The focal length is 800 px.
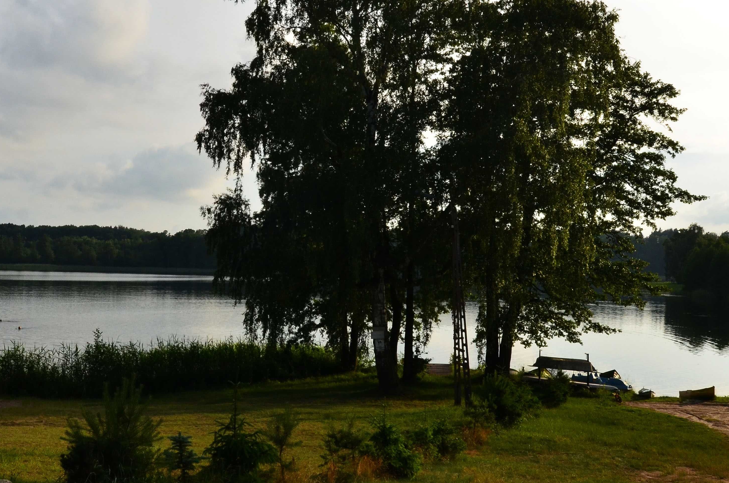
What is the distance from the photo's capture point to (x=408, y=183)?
23.1 metres

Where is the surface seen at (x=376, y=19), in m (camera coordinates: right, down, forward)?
(0.38, -6.98, 24.92)

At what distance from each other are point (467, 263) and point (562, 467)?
11.6 metres

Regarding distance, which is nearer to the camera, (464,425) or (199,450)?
(199,450)

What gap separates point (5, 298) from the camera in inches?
2802

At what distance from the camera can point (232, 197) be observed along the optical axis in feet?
86.1

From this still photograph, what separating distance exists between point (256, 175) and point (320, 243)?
3.28m

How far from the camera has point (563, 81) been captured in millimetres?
23102

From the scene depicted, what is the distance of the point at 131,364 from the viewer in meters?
28.8

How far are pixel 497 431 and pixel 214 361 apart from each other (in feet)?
49.9

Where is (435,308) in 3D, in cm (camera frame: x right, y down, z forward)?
(253, 237, 2953)

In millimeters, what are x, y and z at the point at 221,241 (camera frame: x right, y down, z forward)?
(-4731, -5, 26181)

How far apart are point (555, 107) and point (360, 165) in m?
5.70

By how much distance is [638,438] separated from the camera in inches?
738

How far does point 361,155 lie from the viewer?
23962mm

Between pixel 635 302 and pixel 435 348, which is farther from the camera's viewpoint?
pixel 435 348

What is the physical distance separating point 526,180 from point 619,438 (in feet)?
27.6

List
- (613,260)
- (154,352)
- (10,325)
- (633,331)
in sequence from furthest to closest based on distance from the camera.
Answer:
(633,331) → (10,325) → (613,260) → (154,352)

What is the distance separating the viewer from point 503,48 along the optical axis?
23.8 meters

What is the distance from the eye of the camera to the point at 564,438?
18038mm

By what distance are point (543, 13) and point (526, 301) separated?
9.82 m

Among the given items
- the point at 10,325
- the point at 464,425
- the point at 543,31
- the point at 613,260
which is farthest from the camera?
the point at 10,325

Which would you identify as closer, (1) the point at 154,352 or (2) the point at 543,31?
(2) the point at 543,31
